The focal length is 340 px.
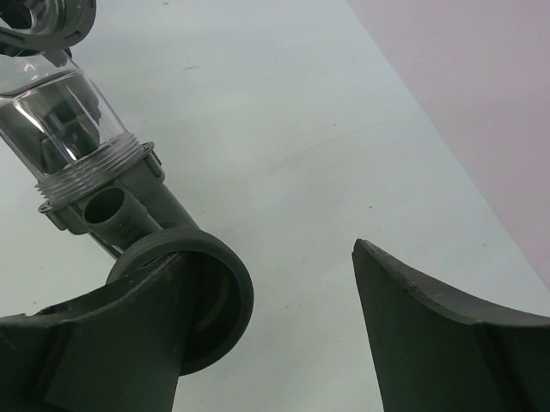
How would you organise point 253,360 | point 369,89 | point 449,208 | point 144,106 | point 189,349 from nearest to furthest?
point 189,349 < point 253,360 < point 144,106 < point 449,208 < point 369,89

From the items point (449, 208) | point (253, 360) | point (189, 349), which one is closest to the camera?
point (189, 349)

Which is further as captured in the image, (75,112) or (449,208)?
(449,208)

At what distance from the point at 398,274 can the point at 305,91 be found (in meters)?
0.502

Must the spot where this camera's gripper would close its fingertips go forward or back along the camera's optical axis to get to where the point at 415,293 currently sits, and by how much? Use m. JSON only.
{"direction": "back", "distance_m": 0.063}

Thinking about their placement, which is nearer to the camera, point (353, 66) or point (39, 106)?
point (39, 106)

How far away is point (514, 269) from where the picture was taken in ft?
1.756

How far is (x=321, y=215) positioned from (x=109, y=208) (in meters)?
0.342

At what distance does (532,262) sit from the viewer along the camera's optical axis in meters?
0.533

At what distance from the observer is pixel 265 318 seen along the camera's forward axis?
1.300ft

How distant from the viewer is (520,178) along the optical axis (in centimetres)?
50.8

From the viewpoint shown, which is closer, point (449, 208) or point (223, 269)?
point (223, 269)

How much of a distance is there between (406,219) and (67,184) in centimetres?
46.4

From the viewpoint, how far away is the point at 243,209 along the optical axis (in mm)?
447

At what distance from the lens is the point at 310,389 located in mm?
377

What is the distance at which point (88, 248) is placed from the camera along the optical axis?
1.223ft

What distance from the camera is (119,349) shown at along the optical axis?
7.7cm

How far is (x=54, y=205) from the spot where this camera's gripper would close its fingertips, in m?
0.109

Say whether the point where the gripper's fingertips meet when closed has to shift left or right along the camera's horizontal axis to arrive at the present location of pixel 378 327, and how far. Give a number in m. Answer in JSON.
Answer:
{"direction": "right", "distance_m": 0.036}

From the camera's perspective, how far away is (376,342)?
11.7cm

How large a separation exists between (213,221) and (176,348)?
0.316 metres

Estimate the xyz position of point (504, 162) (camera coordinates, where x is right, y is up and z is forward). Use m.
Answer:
(0.350, 0.063, 0.520)

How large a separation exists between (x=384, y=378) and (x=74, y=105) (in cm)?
18.4

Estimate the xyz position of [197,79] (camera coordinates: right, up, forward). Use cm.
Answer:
(-12.1, 18.6, 50.8)

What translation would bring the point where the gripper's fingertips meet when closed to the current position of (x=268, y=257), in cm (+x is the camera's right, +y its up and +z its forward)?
(-1.1, -5.1, 28.0)

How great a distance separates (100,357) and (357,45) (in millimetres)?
694

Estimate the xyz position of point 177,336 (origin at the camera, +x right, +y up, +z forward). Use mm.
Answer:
(-35, -47, 118)
